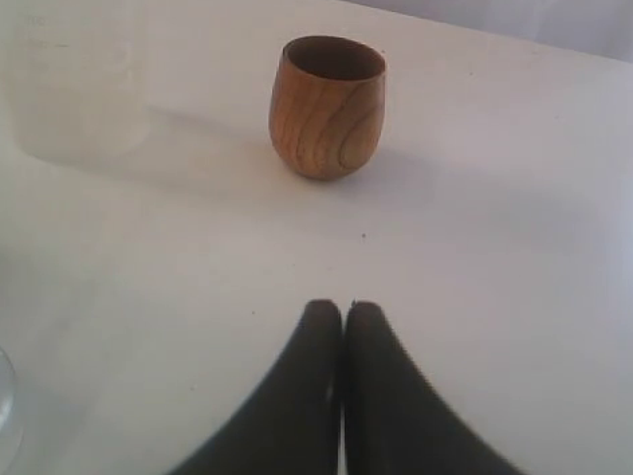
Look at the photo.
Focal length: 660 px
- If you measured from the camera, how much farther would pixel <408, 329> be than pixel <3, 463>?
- 8cm.
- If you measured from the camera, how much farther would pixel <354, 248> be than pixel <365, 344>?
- 29cm.
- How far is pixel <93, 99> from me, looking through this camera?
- 40cm.
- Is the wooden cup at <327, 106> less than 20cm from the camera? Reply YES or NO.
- NO.
